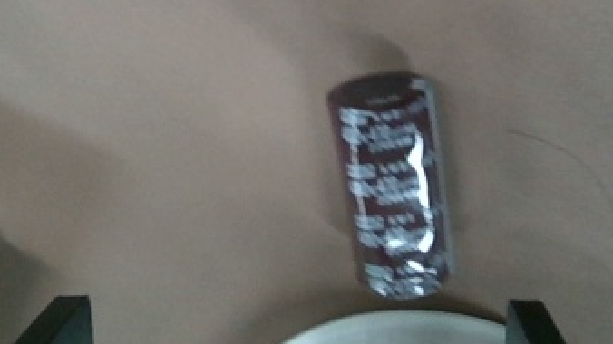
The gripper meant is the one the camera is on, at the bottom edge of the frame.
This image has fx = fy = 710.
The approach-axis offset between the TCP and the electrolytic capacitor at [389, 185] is 1.4 inches.
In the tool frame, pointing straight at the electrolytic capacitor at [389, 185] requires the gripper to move up.
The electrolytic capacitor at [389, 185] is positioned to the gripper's right.
